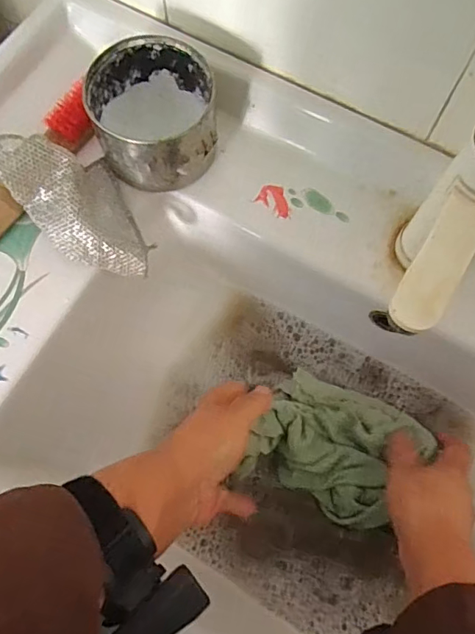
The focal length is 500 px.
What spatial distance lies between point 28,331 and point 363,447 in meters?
0.306

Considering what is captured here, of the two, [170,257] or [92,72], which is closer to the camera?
[92,72]

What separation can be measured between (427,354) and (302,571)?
245mm

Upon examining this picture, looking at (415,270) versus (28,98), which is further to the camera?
(28,98)

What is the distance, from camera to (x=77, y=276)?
16.60 inches

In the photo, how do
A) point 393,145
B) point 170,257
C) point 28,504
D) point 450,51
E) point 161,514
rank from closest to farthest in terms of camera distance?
point 28,504, point 161,514, point 450,51, point 393,145, point 170,257

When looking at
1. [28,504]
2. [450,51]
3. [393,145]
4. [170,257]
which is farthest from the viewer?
[170,257]

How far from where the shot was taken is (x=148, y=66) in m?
0.436

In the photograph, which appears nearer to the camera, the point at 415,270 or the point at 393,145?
the point at 415,270

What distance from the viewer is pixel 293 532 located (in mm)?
455

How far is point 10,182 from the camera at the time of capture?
15.54 inches

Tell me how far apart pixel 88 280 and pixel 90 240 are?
36mm

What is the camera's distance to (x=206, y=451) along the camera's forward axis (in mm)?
338

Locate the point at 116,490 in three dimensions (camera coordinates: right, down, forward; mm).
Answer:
(-72, 103, 296)

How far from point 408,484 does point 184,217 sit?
0.978ft

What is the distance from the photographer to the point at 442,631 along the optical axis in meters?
0.279

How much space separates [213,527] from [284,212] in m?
0.295

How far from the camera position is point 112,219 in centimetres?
43.5

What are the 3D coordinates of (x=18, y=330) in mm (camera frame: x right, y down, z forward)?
(-179, 11, 408)

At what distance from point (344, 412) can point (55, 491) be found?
0.273 meters

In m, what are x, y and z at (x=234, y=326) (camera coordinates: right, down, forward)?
(-0.003, 0.010, 0.519)

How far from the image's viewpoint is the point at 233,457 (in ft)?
1.195

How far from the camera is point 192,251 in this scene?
0.498 meters
